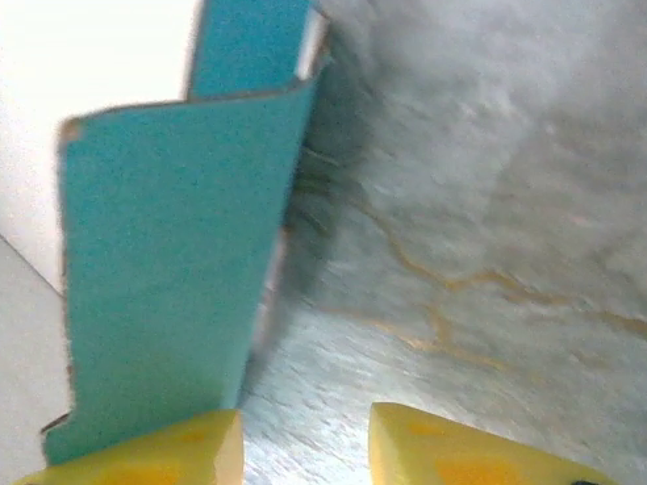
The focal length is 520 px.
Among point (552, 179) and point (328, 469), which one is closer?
point (552, 179)

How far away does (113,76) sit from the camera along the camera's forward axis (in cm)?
12.2

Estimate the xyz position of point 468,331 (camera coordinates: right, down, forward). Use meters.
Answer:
(0.025, 0.016, 0.091)

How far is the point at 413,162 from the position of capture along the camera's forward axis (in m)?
0.083

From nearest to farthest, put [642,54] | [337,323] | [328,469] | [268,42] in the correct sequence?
[642,54]
[268,42]
[337,323]
[328,469]

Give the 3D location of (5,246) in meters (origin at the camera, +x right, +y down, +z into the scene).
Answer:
(-0.135, 0.002, 0.210)

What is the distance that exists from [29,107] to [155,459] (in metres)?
0.129

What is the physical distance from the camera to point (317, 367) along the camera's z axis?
12.0 cm

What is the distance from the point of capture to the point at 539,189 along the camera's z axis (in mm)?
73

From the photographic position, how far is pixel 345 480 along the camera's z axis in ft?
0.432

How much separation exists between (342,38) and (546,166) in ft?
0.121

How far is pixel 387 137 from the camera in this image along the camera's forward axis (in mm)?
84

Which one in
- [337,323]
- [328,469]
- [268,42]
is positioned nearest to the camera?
[268,42]

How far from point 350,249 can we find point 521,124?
0.130ft

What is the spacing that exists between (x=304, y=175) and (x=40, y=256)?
0.477ft

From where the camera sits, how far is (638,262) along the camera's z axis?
0.070 m

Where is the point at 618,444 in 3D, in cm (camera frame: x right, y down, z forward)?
(4.6, 3.2, 8.2)

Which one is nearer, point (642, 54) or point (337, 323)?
point (642, 54)

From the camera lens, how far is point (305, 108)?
80mm

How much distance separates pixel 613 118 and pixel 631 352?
0.111 ft

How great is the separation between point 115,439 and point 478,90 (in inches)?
2.92

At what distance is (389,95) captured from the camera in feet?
0.267

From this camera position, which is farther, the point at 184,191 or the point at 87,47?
the point at 87,47
